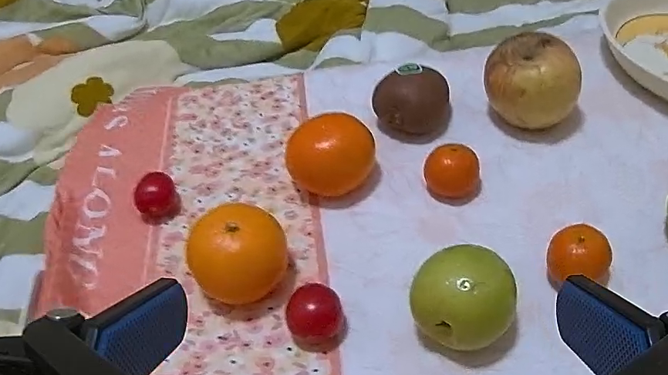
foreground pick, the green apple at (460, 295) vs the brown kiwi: the green apple
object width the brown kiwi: 5.6 centimeters
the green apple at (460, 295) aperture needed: 5.3 centimeters
